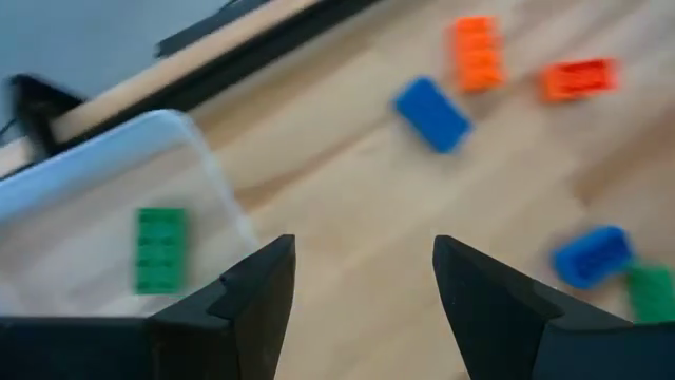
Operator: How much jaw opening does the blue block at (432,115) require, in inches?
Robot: approx. 1.4 inches
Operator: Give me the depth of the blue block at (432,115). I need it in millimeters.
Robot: approx. 292 millimeters
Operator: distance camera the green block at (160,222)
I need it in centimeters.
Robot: approx. 25.1 centimeters
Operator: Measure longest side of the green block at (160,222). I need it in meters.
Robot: approx. 0.061 meters
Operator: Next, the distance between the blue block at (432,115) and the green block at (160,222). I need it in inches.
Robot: approx. 9.2 inches
